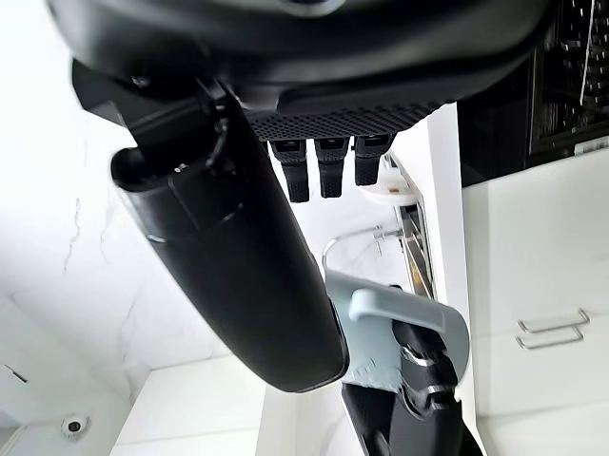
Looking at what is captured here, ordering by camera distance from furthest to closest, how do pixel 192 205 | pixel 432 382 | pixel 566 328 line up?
pixel 566 328
pixel 432 382
pixel 192 205

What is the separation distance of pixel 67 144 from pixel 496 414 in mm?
1564

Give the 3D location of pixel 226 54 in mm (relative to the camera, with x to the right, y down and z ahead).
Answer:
(-12, -28, 45)

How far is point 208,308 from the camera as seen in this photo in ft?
0.232

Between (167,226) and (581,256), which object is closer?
(167,226)

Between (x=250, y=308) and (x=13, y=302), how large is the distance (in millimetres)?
1858

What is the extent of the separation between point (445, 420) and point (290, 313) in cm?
16.6

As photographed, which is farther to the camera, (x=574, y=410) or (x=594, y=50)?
(x=574, y=410)

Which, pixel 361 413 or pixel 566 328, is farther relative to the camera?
pixel 566 328

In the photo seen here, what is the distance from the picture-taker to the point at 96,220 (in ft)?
3.560

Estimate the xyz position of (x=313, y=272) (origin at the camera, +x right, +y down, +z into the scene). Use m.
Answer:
(0.003, 0.010, 0.079)

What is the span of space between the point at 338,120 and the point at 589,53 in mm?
554

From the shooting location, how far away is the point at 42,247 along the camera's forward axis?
1157 millimetres

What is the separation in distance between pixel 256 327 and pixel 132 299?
143.3cm

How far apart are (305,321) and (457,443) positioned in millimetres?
177

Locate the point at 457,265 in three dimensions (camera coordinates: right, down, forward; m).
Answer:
(0.267, 0.050, 0.498)

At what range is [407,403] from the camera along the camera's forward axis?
0.661 feet

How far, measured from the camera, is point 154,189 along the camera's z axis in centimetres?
5.3

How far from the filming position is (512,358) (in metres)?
0.690

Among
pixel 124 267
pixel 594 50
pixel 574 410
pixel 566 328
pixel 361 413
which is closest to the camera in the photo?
pixel 361 413

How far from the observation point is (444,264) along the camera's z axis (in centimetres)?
50.0

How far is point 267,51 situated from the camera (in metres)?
0.045

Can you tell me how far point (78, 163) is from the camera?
975 millimetres
